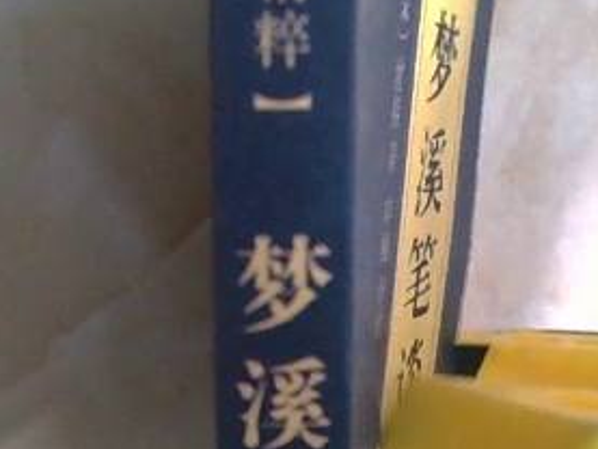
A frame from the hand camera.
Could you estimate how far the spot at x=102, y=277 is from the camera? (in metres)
~0.115 metres
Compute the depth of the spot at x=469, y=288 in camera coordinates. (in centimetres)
~20.0 centimetres
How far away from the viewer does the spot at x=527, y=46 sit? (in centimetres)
~20.0 centimetres
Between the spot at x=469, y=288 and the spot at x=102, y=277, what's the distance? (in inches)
~4.3 inches
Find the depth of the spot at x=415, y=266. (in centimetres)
~14.1 centimetres
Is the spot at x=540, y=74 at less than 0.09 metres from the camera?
No
